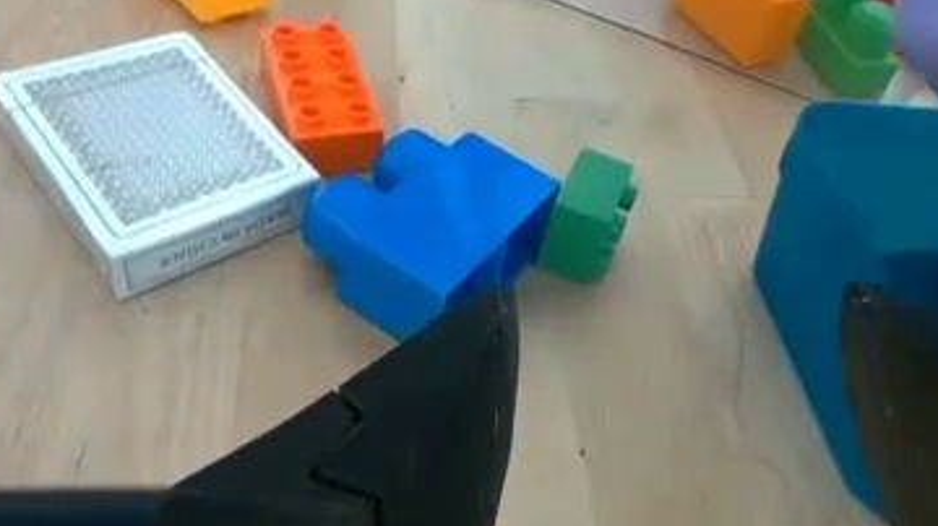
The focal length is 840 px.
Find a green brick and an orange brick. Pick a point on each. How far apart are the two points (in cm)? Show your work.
Green brick: at (600, 191), depth ≈ 27.8 cm
Orange brick: at (326, 115), depth ≈ 29.2 cm
Difference across the image ≈ 9.9 cm
Depth difference = 29.2 - 27.8 = 1.4 cm
Straight-line distance = √(difference across the image² + depth difference²) = √(9.9² + 1.4²) = 10.0 cm
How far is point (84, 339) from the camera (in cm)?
22.9
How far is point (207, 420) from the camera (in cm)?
22.0
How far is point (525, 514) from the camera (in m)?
0.223
